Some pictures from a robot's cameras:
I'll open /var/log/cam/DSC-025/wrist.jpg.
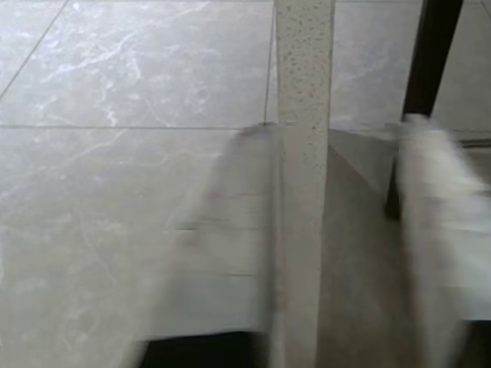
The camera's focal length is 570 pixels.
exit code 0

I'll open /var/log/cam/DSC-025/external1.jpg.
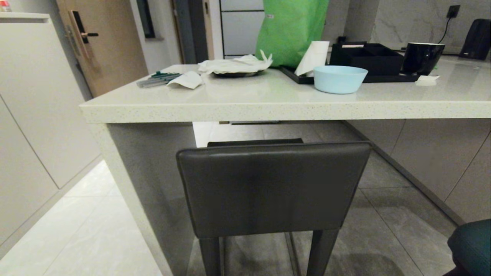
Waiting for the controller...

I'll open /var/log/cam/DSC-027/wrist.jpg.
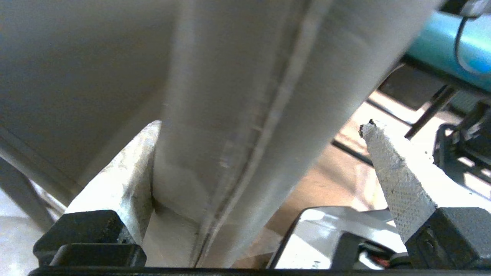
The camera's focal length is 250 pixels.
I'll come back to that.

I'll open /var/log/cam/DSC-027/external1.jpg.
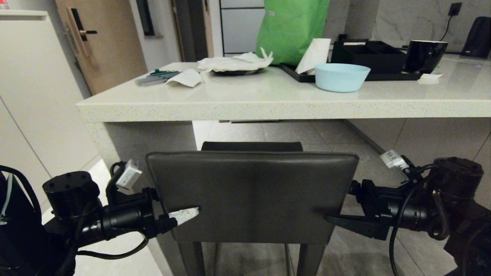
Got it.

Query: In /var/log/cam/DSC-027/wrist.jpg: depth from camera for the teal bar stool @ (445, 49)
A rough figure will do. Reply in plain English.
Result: 21 in or so.
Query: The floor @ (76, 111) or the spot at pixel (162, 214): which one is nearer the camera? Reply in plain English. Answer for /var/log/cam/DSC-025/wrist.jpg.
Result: The closer one is the spot at pixel (162, 214).
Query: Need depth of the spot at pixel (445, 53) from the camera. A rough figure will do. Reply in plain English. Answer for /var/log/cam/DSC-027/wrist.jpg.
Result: Estimated at 21 in.
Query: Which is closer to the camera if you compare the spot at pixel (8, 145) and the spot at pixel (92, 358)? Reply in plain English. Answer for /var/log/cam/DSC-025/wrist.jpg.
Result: It's the spot at pixel (92, 358).
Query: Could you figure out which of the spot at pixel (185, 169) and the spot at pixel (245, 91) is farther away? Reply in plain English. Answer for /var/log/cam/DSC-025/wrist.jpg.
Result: I'd go with the spot at pixel (245, 91).
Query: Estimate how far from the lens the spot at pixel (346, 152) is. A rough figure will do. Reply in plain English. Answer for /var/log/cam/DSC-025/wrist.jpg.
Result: Around 44 in.
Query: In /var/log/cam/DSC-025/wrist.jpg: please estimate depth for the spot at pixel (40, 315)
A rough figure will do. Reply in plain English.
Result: Somewhere near 35 in.
